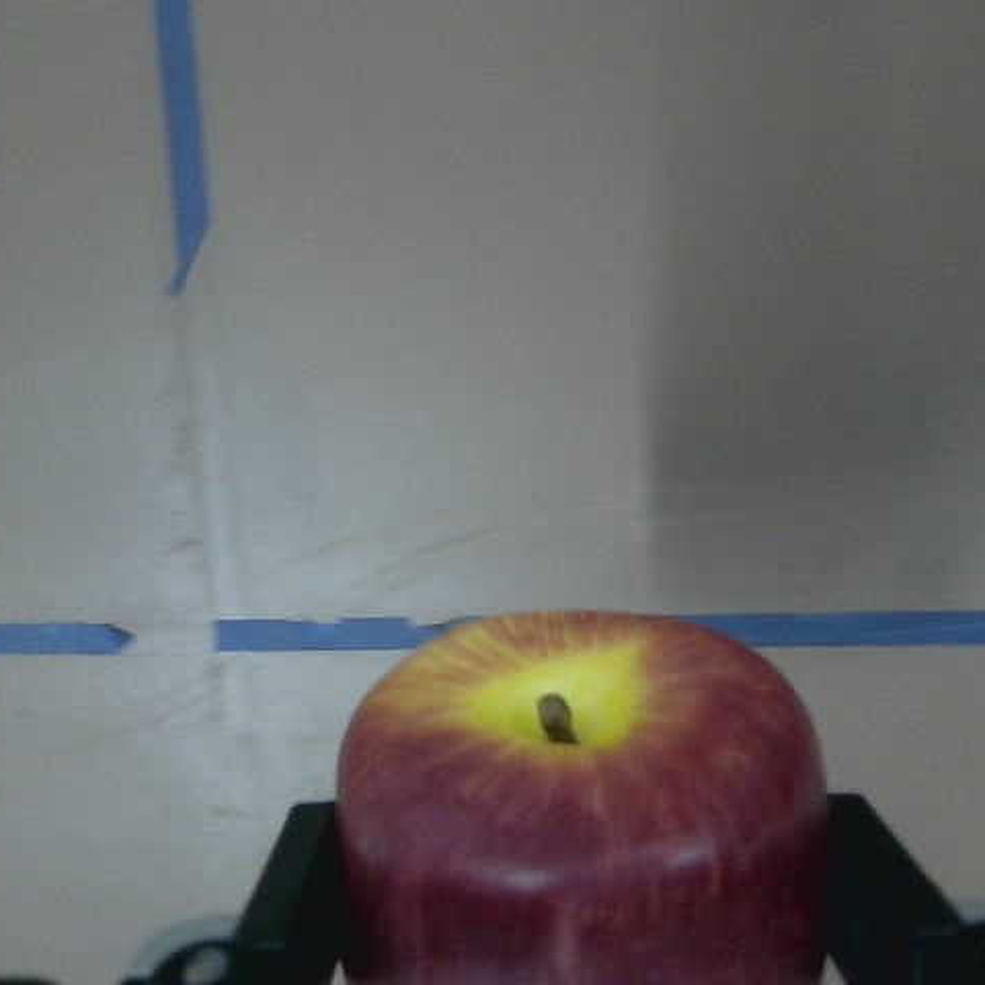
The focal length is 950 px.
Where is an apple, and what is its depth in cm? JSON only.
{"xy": [583, 795], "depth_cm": 12.2}
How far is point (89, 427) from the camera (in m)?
0.266
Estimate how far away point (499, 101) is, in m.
0.236
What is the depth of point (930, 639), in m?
0.259
